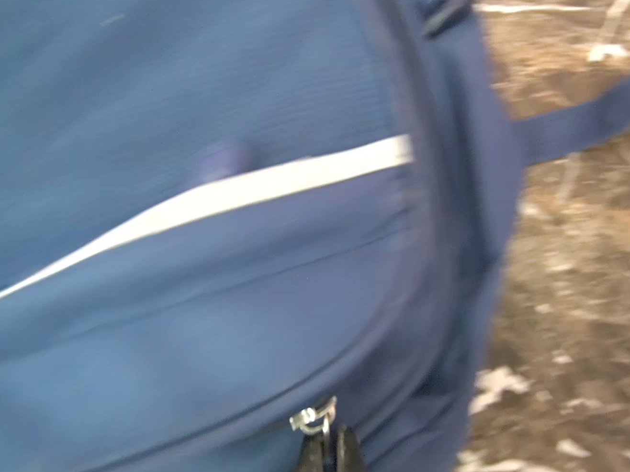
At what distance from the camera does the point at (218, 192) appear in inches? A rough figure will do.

4 in

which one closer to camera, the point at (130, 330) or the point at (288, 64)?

the point at (130, 330)

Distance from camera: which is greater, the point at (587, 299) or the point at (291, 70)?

the point at (587, 299)

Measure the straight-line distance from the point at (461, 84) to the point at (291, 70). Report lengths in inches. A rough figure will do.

4 in

